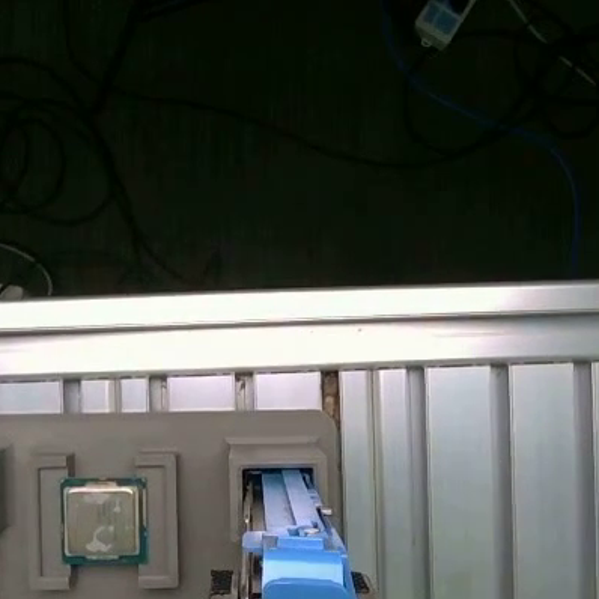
Drawing a vertical line through the processor chip located at (104, 522), how many of the disk and the processor chip located at (104, 522) lie strictly to its left in the picture: one or none? Format: JSON -> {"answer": "none"}
On the horizontal interval spanning the centers of the disk and the processor chip located at (104, 522), which end, left or right, is the disk at? Format: JSON -> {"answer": "right"}
